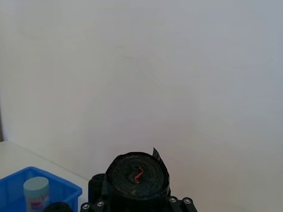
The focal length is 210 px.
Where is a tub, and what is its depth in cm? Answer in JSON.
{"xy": [36, 197], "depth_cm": 42.5}
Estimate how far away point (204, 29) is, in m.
0.354
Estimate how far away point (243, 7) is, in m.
0.317
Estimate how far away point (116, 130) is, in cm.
51.1
